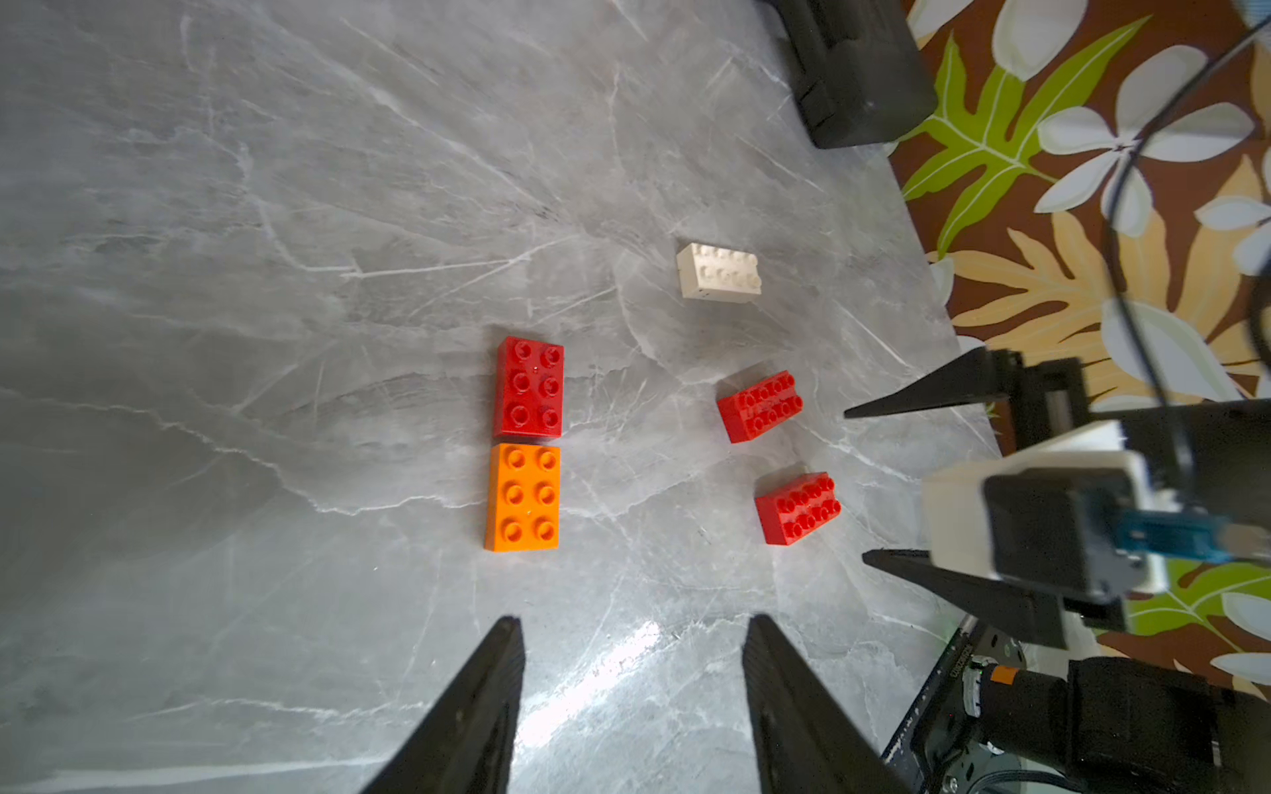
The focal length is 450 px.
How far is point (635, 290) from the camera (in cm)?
30.8
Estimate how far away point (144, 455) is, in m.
0.168
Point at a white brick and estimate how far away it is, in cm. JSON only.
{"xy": [717, 271], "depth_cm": 32.5}
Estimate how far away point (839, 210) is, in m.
0.476
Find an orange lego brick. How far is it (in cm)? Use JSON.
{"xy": [523, 522], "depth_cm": 21.6}
